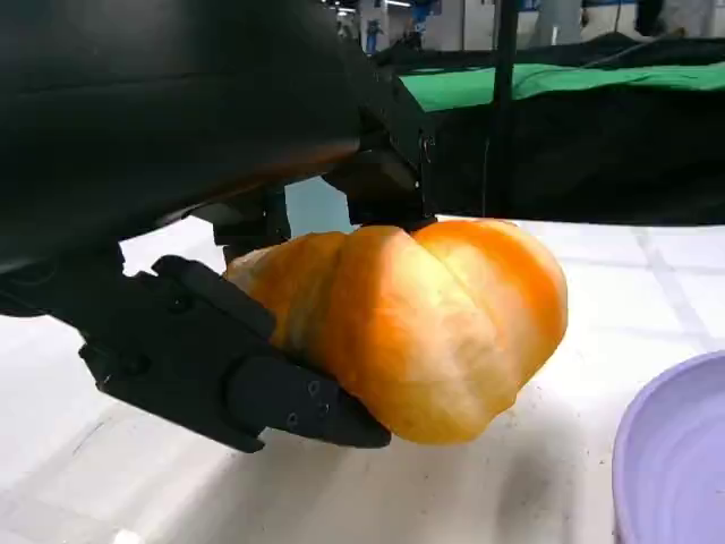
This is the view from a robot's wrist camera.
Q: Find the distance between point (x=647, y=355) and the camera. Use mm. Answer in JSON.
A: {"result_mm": 223}
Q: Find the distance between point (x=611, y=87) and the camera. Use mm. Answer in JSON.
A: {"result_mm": 546}
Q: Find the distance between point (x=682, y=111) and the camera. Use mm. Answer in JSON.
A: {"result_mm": 541}
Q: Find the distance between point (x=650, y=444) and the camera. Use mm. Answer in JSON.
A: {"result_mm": 151}
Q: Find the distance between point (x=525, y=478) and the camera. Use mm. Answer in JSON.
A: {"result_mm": 164}
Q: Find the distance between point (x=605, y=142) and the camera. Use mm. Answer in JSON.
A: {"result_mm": 562}
